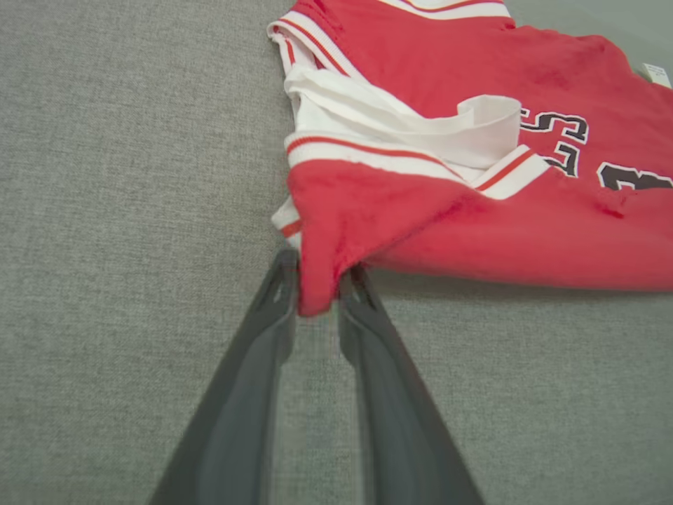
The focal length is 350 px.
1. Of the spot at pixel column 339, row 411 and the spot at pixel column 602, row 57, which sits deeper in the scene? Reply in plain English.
In this photo, of the spot at pixel column 339, row 411 and the spot at pixel column 602, row 57, the more distant one is the spot at pixel column 602, row 57.
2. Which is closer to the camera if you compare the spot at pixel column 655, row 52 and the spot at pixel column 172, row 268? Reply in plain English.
Between the spot at pixel column 655, row 52 and the spot at pixel column 172, row 268, the one more in the foreground is the spot at pixel column 172, row 268.
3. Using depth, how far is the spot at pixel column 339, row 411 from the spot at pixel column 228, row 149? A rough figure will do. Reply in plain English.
The direct distance between the spot at pixel column 339, row 411 and the spot at pixel column 228, row 149 works out to 12 centimetres.
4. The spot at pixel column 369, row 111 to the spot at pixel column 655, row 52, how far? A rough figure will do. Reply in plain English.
distance from the spot at pixel column 369, row 111 to the spot at pixel column 655, row 52 is roughly 47 centimetres
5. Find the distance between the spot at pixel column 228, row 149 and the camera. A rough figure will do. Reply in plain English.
From where the picture was taken, the spot at pixel column 228, row 149 is about 15 centimetres away.
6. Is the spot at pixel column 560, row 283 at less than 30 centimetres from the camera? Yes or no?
yes
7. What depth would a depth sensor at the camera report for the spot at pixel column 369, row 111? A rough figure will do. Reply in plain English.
The camera sees the spot at pixel column 369, row 111 at a depth of 17 centimetres.
